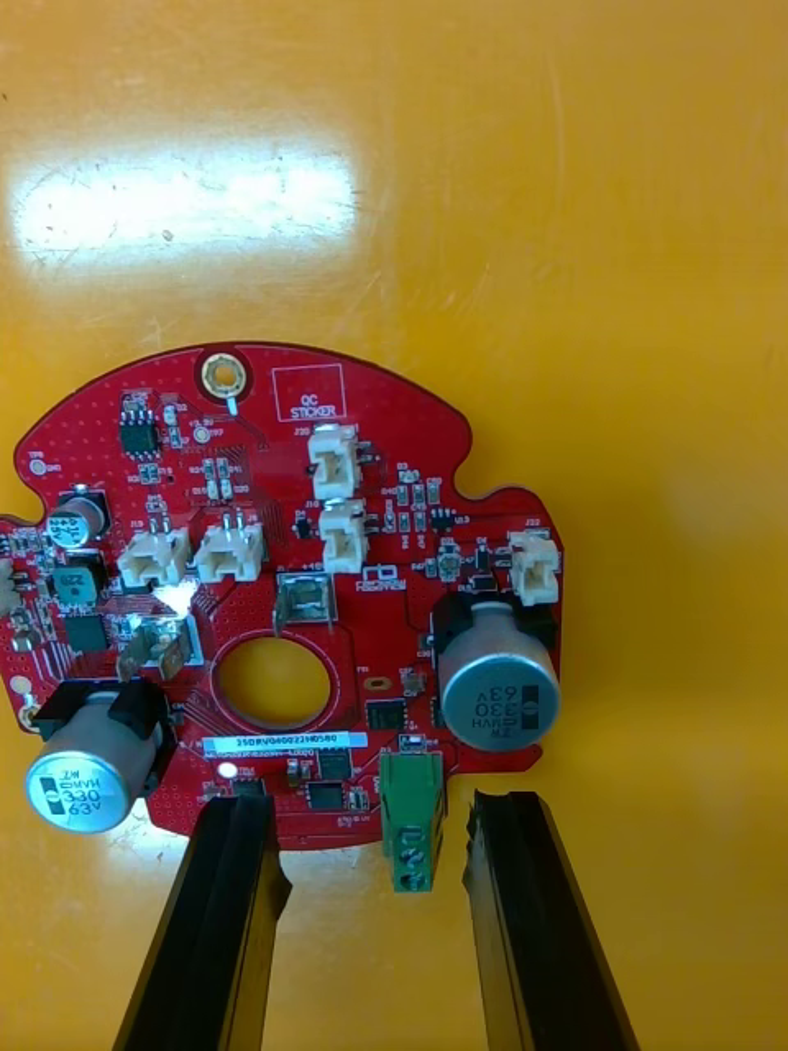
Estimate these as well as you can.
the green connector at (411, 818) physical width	1.0 centimeters
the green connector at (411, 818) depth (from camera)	10.1 centimeters
